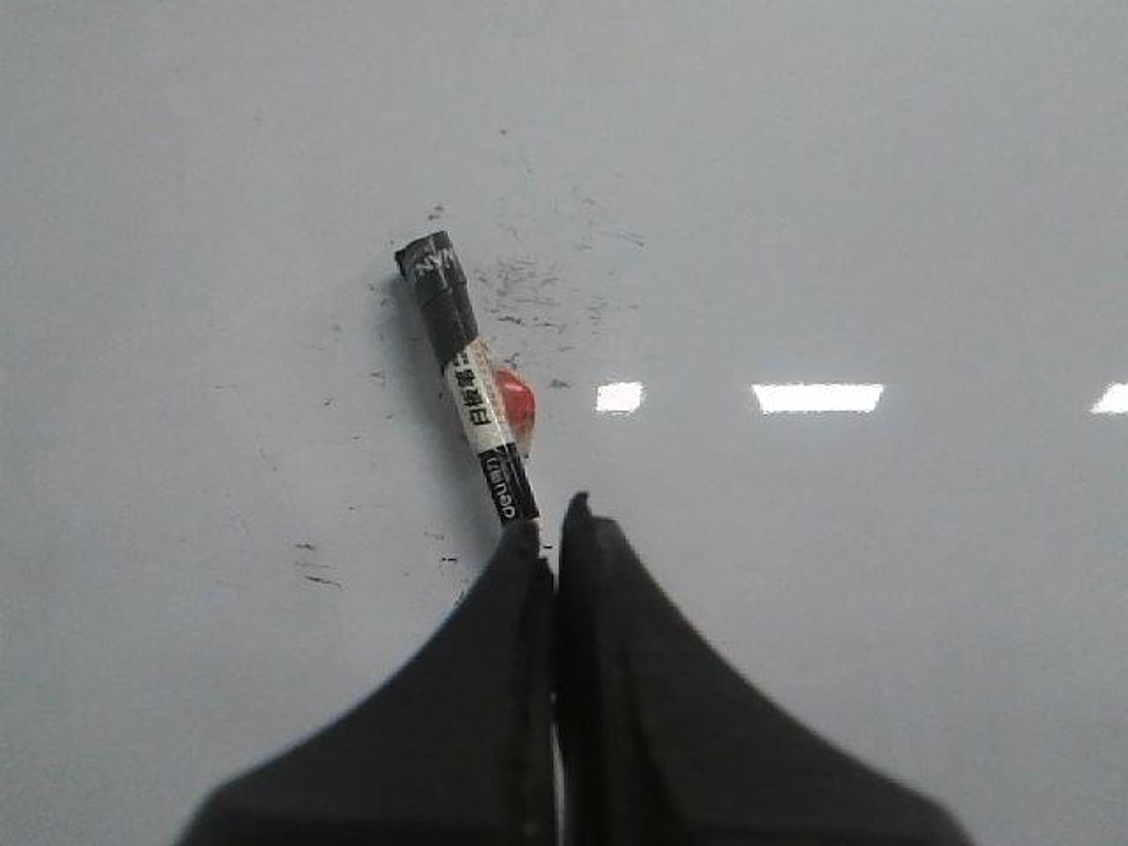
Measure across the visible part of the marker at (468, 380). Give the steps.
Physical span ~ 1.6 cm
Endpoints: (449, 388), (492, 372)
Span in the image = sqrt((492 - 449)**2 + (388 - 372)**2) = 46 px
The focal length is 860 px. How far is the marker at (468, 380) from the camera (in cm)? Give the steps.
Distance from the camera = focal length * physical span / span in the image = 860 * 1.6 / 46 = 29.9 cm
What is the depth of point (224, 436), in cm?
32.3
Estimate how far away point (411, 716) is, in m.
0.072
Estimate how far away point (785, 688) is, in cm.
32.5
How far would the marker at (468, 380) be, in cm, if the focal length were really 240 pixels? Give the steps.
Distance from the camera = focal length * physical span / span in the image = 240 * 1.6 / 46 = 8.3 cm
